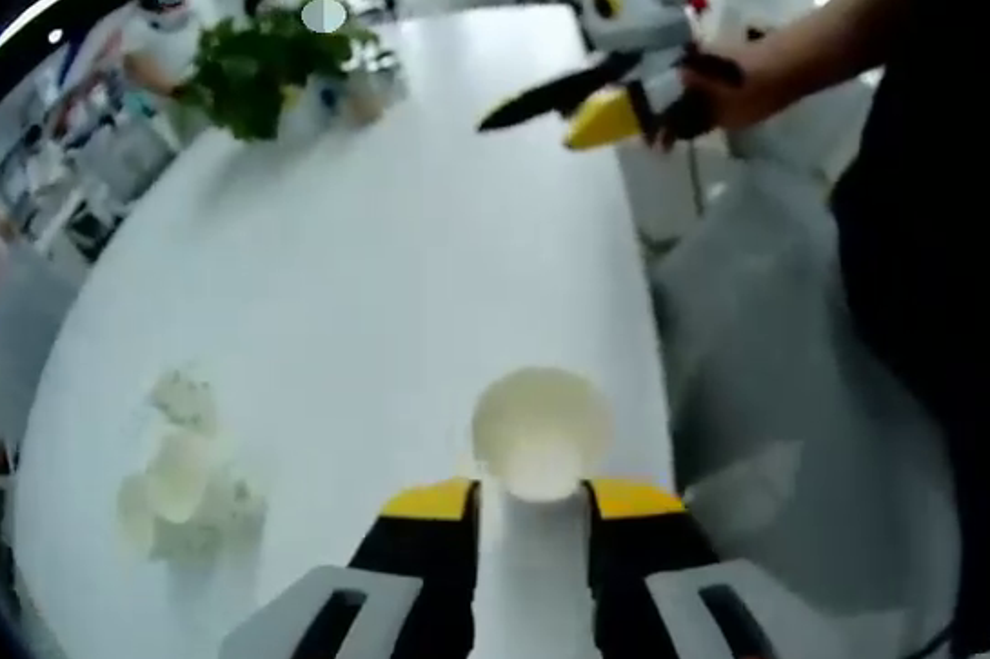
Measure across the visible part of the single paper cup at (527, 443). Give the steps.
Physical size: about 6.8 cm
Edge pixels: (495, 479), (585, 379)
Apparent size = sqrt((585 - 495)^2 + (479 - 379)^2) = 135 px
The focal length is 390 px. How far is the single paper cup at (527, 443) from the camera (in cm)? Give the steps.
Depth = focal length * physical size / apparent size = 390 * 6.8 / 135 = 19.6 cm
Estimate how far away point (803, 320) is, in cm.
20.5
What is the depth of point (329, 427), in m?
0.28
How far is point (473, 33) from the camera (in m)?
1.01
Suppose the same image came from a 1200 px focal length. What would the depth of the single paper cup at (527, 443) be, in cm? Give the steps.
Depth = focal length * physical size / apparent size = 1200 * 6.8 / 135 = 60.4 cm
